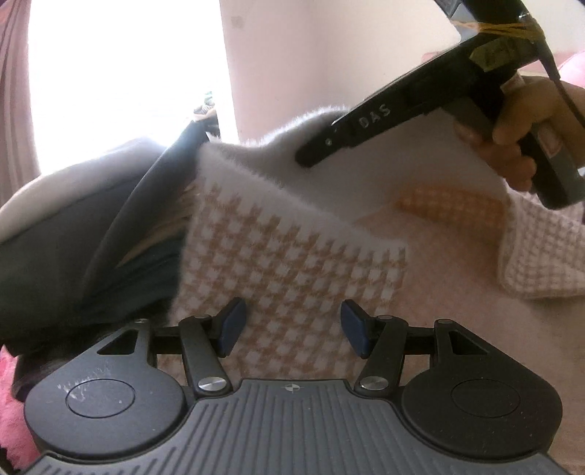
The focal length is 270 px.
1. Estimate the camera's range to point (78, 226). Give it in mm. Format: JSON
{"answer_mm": 143}
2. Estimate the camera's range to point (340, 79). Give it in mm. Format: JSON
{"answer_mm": 1660}
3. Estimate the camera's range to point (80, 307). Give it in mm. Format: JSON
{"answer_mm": 134}
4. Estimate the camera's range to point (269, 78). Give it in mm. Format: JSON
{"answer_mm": 1539}
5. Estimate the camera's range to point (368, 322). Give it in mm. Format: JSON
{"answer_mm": 100}
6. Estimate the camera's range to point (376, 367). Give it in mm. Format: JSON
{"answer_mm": 69}
